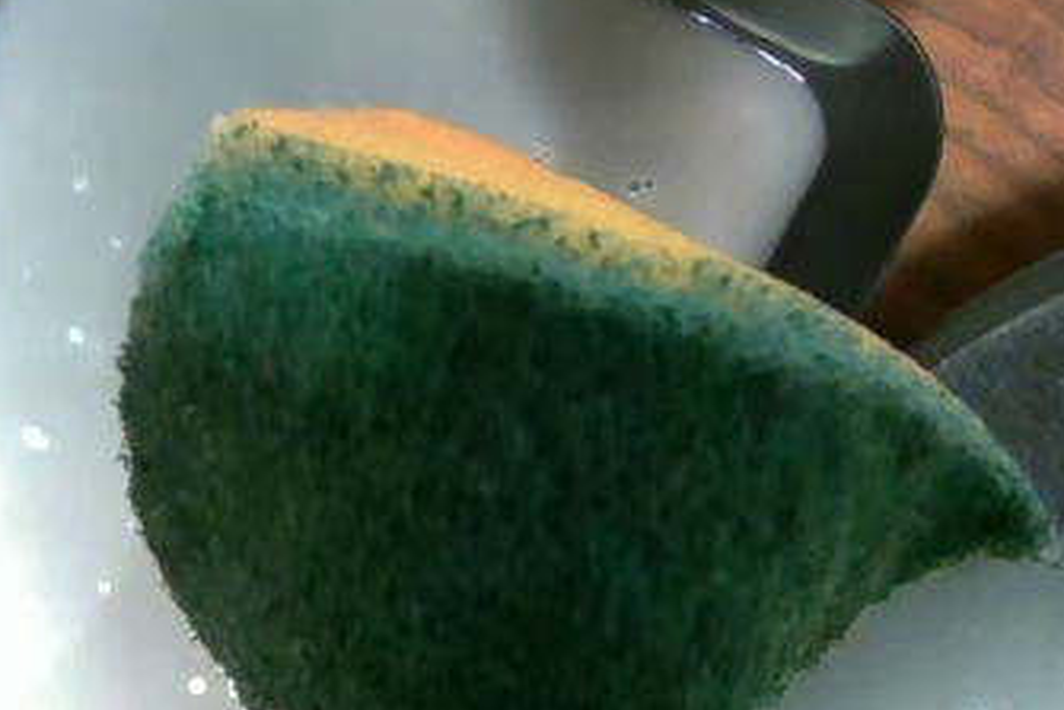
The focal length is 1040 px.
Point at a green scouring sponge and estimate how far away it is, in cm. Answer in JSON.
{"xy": [546, 472], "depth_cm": 6.4}
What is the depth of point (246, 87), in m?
0.218
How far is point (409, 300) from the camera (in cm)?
6.5
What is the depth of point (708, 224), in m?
0.229
